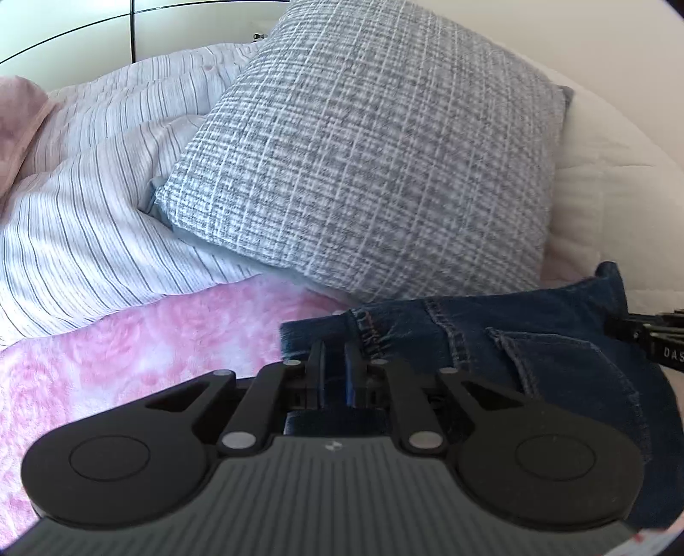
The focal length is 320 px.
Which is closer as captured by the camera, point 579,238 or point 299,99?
point 299,99

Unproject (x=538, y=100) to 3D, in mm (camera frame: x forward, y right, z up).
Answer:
(282, 243, 206)

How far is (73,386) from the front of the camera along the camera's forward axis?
241mm

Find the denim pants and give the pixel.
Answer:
[535, 342]

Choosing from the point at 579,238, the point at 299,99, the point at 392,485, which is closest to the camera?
the point at 392,485

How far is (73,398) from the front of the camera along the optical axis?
0.766 feet

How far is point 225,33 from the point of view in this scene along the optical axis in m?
1.201

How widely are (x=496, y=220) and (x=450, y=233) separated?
0.051 metres

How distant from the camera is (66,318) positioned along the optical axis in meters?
0.246

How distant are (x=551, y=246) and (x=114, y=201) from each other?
0.532 meters

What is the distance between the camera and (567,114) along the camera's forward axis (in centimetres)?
32.5

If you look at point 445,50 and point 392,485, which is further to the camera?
point 445,50

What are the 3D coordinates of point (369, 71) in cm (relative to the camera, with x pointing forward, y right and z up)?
(23.9, 3.1, 17.7)

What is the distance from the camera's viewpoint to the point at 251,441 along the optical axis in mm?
60

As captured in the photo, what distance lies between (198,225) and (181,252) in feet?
0.129

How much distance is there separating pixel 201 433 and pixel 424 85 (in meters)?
0.294

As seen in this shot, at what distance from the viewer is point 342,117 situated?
24.2 cm

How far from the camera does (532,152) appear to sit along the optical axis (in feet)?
0.886
